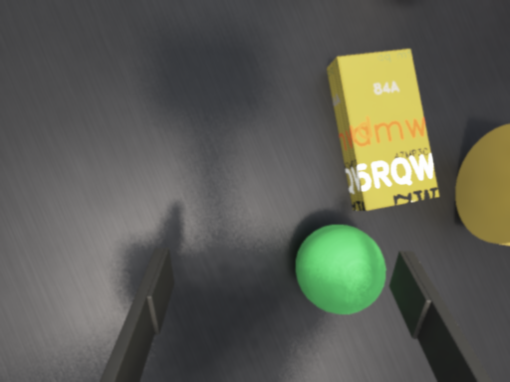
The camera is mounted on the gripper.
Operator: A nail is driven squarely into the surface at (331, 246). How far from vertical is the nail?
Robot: 49°
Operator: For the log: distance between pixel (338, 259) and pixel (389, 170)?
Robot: 0.062 m
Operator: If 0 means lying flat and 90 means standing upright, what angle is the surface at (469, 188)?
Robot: 90°
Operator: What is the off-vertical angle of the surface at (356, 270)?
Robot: 82°
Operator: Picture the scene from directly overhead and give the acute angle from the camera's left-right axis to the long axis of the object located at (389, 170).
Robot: 80°
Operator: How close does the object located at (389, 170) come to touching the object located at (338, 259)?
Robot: 0.012 m
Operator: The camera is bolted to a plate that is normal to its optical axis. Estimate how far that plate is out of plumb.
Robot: 80°
